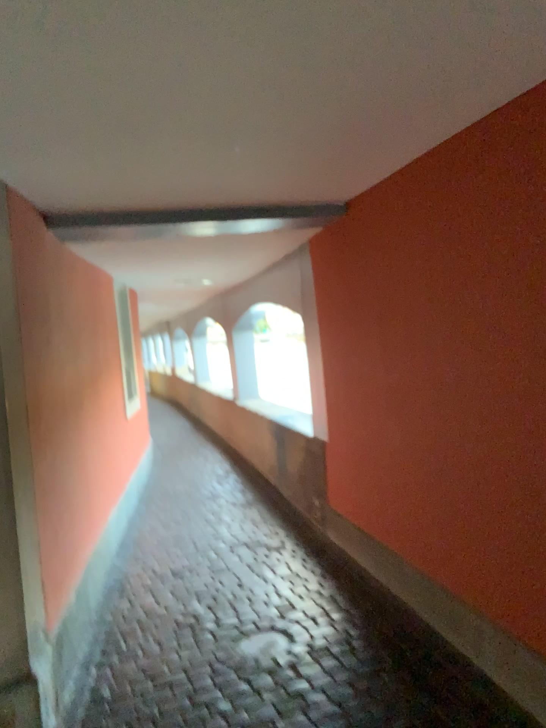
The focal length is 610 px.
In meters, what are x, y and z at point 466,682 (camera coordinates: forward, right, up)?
(2.36, 0.75, -1.26)

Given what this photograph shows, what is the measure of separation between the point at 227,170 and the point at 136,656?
218 cm

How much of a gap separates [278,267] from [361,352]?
1487 millimetres

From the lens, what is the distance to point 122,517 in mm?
4391

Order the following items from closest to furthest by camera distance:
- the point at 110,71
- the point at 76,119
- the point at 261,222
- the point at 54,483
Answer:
the point at 110,71 → the point at 76,119 → the point at 54,483 → the point at 261,222

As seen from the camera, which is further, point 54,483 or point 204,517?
point 204,517

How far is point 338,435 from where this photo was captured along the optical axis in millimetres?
3805

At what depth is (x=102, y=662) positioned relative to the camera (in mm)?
2775

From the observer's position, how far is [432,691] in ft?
7.66

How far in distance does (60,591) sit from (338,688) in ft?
3.95

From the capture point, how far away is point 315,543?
13.3 feet

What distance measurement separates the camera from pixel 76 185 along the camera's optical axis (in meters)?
2.37

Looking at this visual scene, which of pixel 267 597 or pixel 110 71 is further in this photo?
pixel 267 597

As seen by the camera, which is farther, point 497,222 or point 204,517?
point 204,517

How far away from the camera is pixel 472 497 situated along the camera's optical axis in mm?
2414

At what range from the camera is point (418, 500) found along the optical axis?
113 inches

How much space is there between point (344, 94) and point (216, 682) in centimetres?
228

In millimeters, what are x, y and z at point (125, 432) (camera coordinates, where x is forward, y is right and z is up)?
(4895, -1172, -609)

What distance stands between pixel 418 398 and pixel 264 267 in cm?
210

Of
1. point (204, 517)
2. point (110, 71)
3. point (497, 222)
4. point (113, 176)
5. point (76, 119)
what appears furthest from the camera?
point (204, 517)

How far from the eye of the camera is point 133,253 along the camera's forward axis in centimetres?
362

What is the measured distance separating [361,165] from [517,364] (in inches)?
41.1

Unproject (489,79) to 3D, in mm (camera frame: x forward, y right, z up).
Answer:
(1753, 622, 792)
